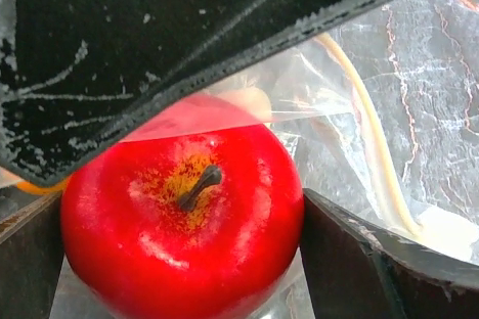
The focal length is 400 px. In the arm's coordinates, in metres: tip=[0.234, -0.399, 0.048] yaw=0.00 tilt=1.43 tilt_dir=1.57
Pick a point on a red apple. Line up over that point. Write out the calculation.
Red apple: at (182, 226)
Spot straight below the gripper: (181, 198)
Offset right in the image ≈ 0.003 m
Offset up in the image ≈ -0.023 m
Image right, in the arm's axes = (cos(yaw), sin(yaw)) = (cos(0.00), sin(0.00)) = (1.000, 0.000)
Image up, in the arm's axes = (-sin(yaw), cos(yaw)) = (0.000, 1.000)
Move = offset right * image right + offset up * image up = 0.003 * (1.000, 0.000) + (-0.023) * (0.000, 1.000) = (0.003, -0.023) m
Goal = tip + move = (0.234, -0.399) + (0.003, -0.023) = (0.237, -0.422) m
Distance to move = sqrt(0.003^2 + (-0.023)^2) = 0.023 m
Lined up before moving (within 0.02 m)? 0.023 >= 0.02, so no
